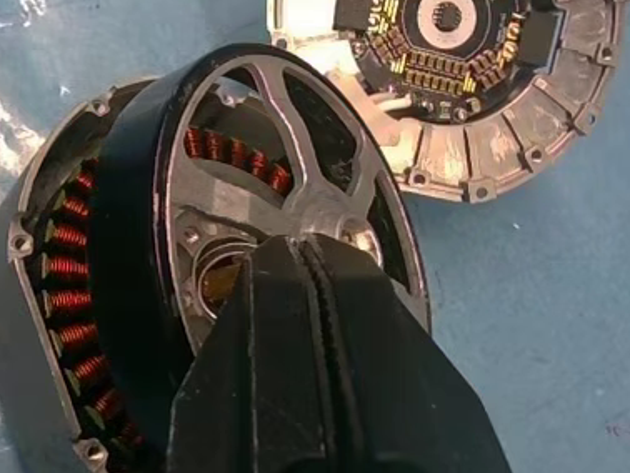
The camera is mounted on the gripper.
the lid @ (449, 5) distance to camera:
0.178 m
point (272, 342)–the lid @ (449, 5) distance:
0.135 m
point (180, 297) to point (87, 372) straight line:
0.032 m
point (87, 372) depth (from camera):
0.112 m
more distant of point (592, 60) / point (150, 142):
point (592, 60)
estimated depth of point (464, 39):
0.181 m
